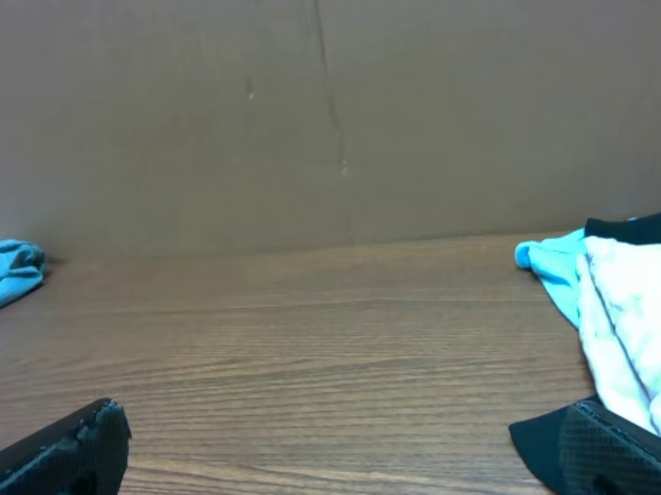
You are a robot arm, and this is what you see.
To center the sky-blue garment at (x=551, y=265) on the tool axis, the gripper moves 0.21 metres right and 0.14 metres down.
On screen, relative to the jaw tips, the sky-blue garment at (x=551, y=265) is higher.
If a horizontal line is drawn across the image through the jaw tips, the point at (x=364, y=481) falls below it.
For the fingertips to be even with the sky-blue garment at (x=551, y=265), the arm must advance 0.36 metres.
